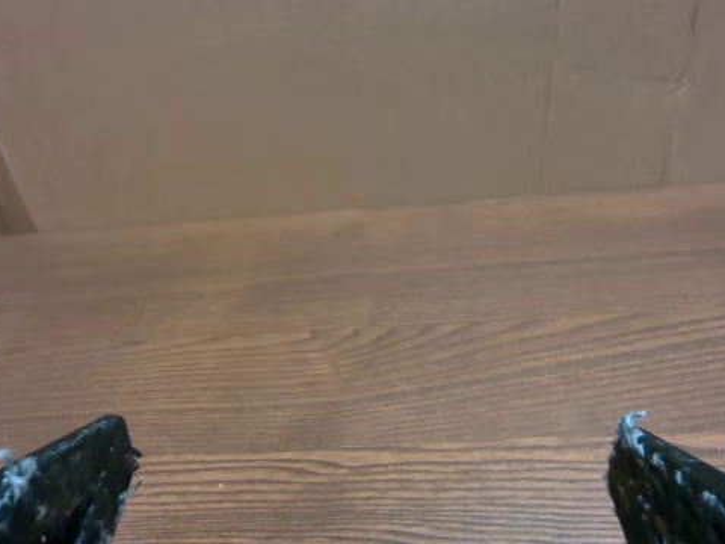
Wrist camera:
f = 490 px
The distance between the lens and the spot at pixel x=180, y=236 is 24.1 in.
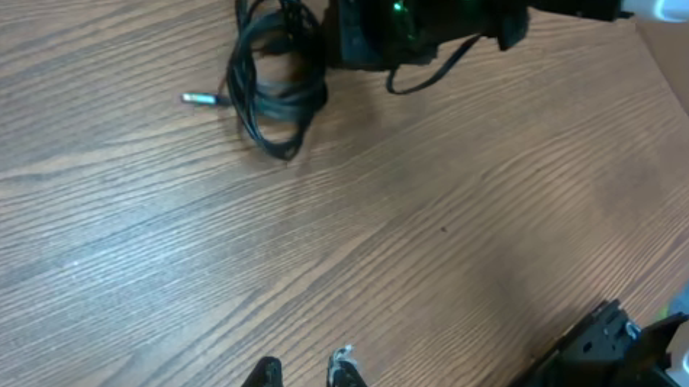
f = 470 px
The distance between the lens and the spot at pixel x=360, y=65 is 15.7 in.
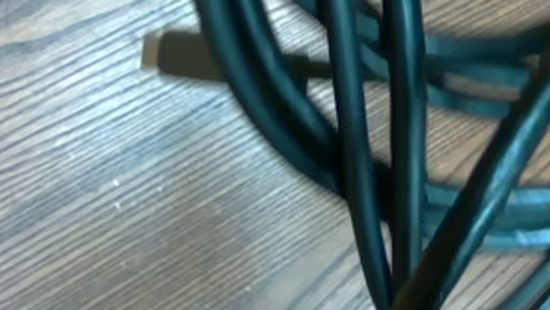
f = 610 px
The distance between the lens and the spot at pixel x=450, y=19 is 13.1 in.
